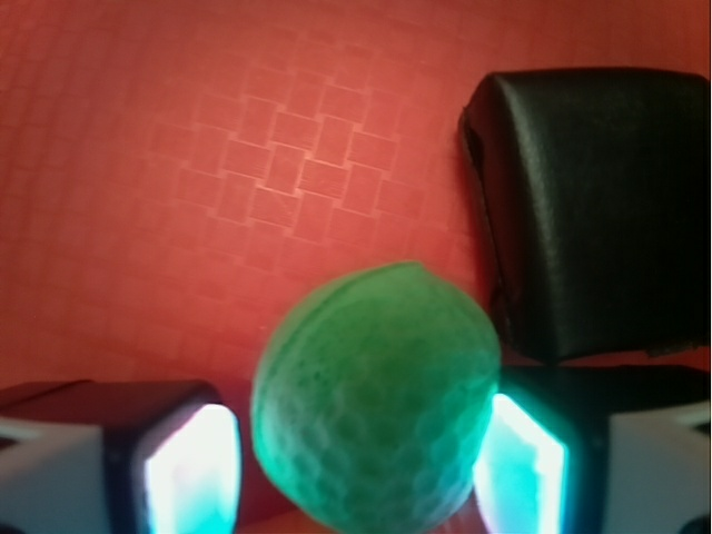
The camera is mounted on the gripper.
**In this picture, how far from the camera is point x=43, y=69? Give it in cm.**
9.7 centimetres

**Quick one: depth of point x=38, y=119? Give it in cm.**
9.7 centimetres

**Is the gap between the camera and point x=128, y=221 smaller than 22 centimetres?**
Yes

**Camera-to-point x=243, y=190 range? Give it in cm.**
9.7 centimetres

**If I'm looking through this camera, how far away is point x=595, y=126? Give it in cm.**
7.7 centimetres

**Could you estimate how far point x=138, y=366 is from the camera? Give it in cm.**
9.6 centimetres

